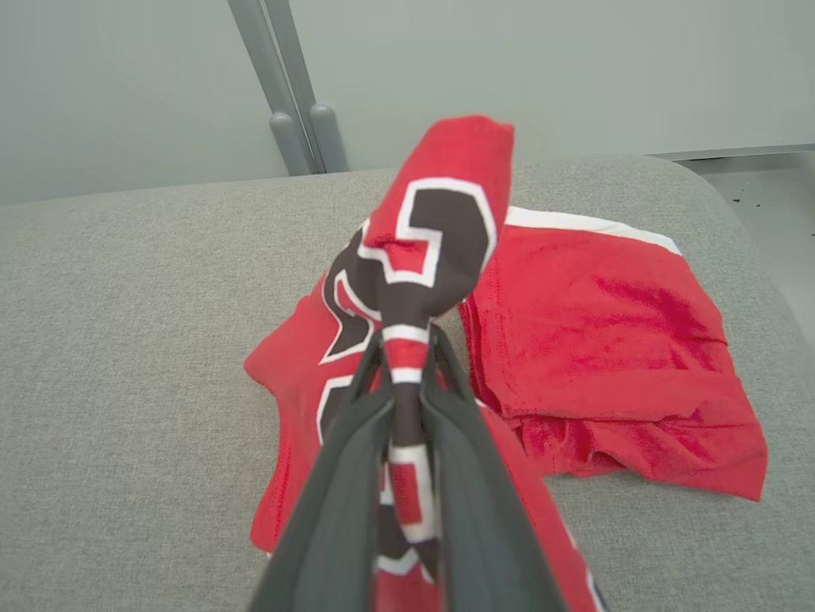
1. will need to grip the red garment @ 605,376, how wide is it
approx. 16.0 centimetres
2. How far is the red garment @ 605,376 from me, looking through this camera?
approx. 22.2 centimetres
